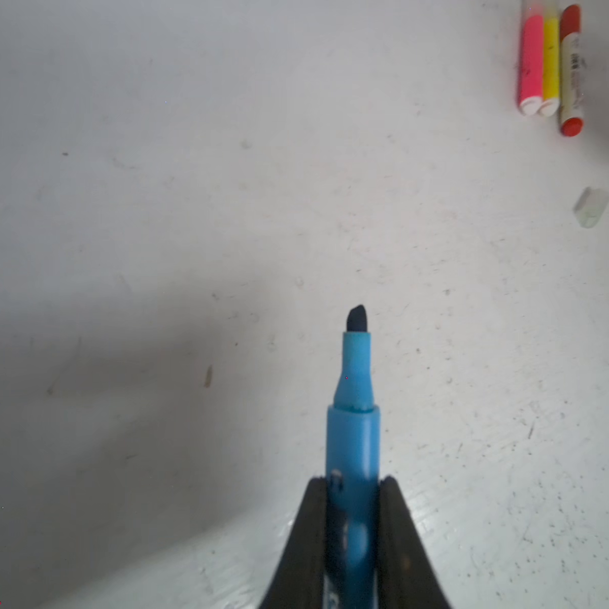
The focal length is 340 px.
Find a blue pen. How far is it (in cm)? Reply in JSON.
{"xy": [353, 413], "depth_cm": 8.8}
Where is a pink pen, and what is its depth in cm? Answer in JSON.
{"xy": [533, 22], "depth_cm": 30.2}
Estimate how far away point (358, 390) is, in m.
0.090
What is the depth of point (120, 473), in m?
0.122
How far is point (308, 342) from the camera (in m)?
0.163
